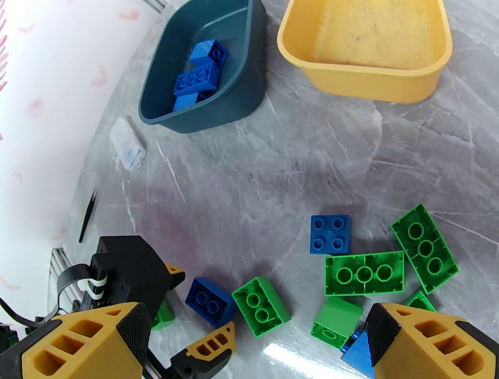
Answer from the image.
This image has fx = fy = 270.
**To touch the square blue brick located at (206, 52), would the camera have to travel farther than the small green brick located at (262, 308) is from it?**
Yes

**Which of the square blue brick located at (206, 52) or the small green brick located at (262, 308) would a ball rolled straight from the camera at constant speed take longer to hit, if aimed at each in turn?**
The square blue brick

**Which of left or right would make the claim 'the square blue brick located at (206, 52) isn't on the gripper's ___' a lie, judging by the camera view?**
Left

